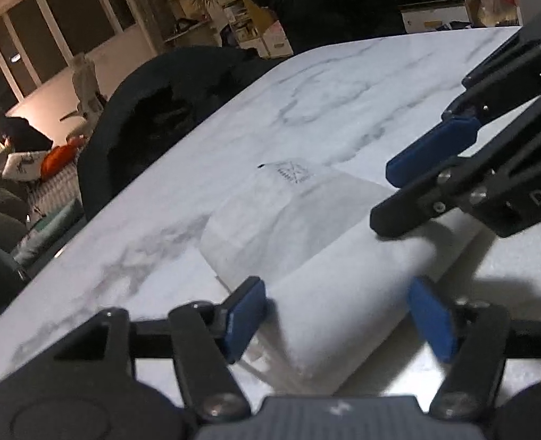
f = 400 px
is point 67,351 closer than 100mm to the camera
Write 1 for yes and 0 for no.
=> 1
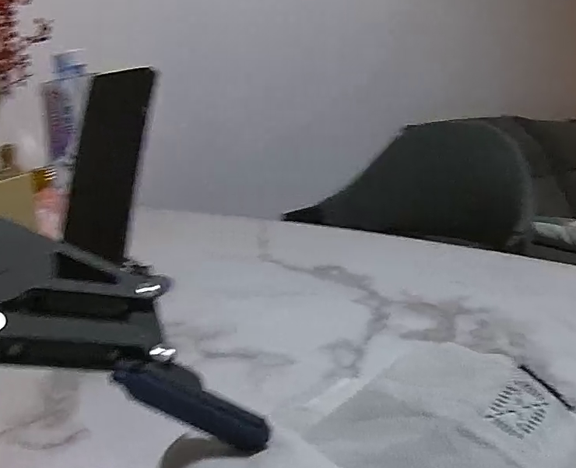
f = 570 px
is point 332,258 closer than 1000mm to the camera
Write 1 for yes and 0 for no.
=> 1
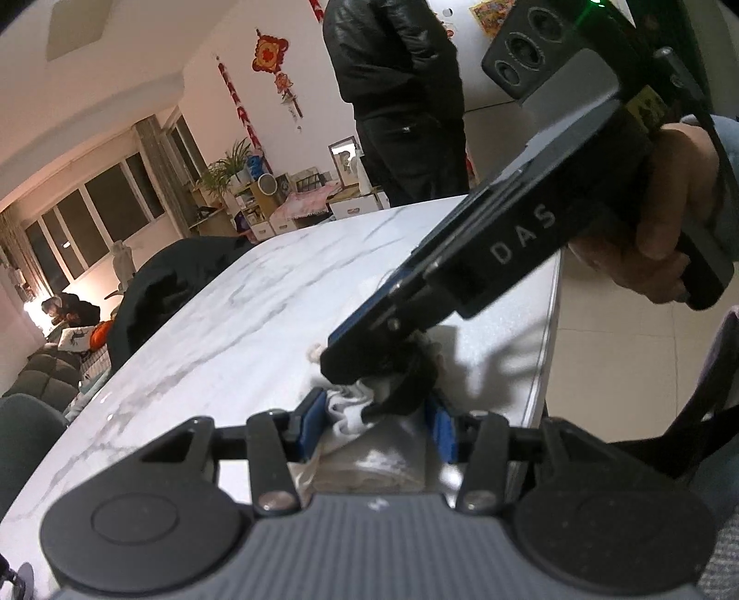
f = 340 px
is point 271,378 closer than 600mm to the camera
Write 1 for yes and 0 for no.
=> 1
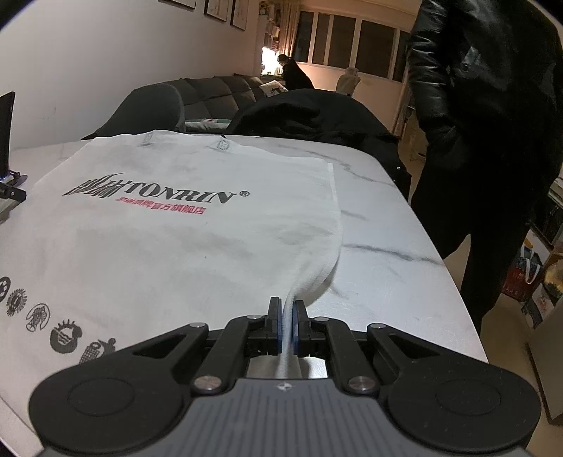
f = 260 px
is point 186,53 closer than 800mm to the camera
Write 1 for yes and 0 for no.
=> 0
